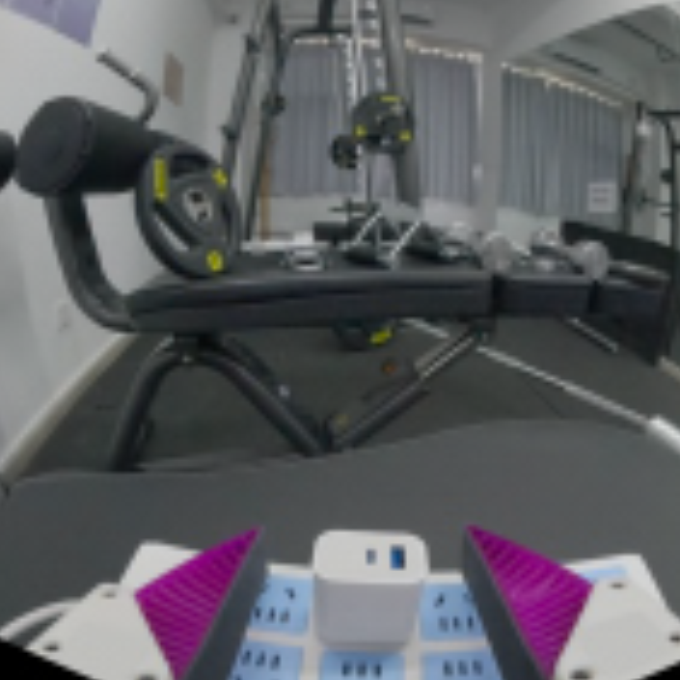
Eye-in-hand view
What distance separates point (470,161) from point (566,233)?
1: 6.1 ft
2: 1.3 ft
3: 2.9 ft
1
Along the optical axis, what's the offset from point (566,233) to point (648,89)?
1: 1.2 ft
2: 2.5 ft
2
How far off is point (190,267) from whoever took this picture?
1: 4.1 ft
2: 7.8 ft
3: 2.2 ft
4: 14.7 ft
3
